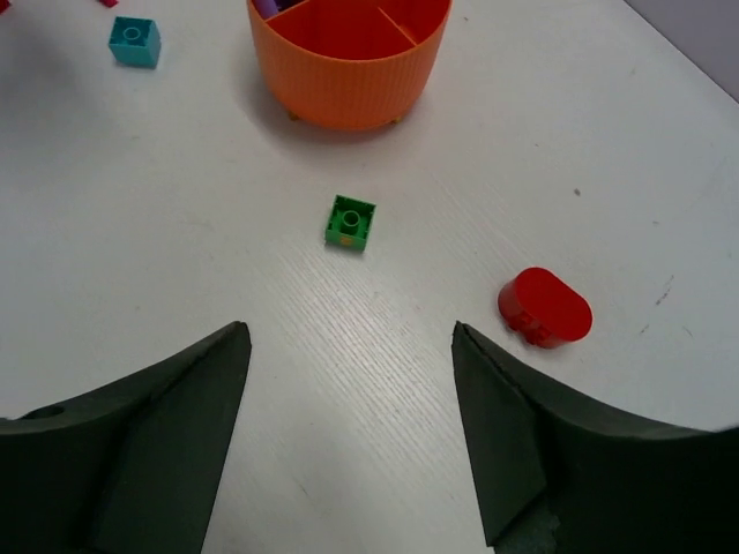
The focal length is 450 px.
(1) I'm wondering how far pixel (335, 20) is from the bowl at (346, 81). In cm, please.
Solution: 5.3
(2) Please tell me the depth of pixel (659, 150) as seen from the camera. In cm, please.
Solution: 41.8
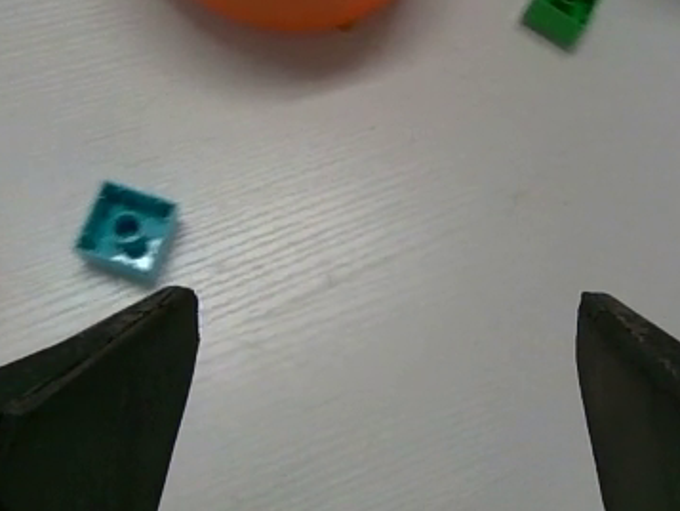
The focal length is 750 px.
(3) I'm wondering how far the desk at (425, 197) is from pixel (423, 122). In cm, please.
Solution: 3.9
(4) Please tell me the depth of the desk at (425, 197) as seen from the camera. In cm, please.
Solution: 35.6
